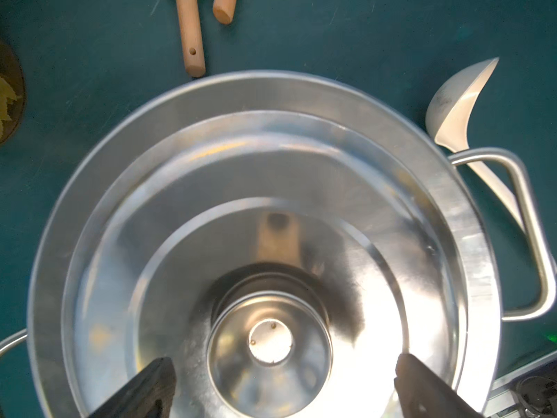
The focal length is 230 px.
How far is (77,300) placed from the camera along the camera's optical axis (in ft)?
0.456

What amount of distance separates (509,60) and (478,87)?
0.351 ft

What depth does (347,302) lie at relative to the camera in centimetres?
13.5

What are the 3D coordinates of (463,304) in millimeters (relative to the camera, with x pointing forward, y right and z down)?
(128, 106, 51)

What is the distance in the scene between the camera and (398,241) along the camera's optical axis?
0.132 meters

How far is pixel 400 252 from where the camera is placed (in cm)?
13.3

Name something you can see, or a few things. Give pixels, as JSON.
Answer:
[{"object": "lid knob", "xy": [269, 343]}]

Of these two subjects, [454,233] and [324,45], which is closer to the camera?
[454,233]

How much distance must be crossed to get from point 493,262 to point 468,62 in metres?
0.284

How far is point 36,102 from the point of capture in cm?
30.2

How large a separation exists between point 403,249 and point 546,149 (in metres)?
0.326

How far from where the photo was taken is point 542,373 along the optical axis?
29.8 centimetres

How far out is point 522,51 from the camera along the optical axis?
28.3 cm

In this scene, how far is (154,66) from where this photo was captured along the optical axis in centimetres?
29.6

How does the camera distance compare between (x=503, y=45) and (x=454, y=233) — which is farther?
(x=503, y=45)

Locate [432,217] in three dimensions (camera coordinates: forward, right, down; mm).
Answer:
(126, 86, 5)

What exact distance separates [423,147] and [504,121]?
11.13 inches
